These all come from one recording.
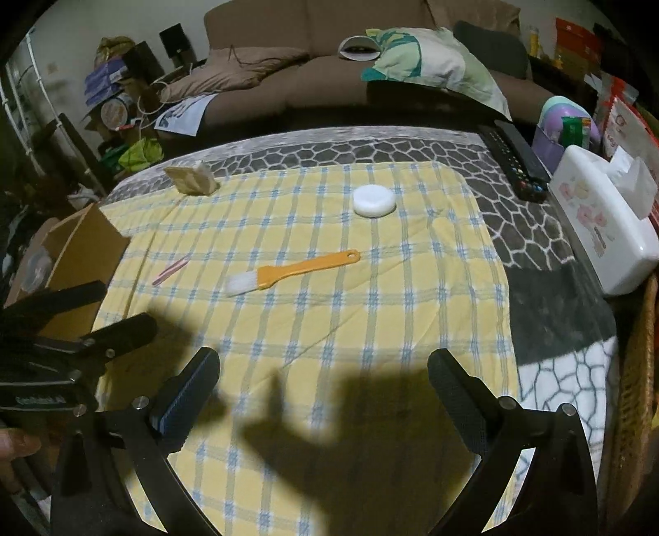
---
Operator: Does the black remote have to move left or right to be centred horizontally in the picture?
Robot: Left
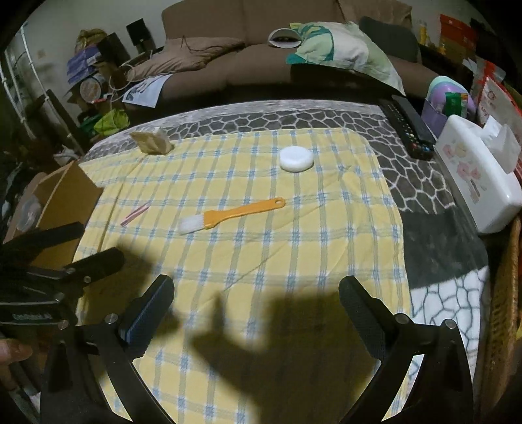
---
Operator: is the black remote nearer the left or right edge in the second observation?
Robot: Right
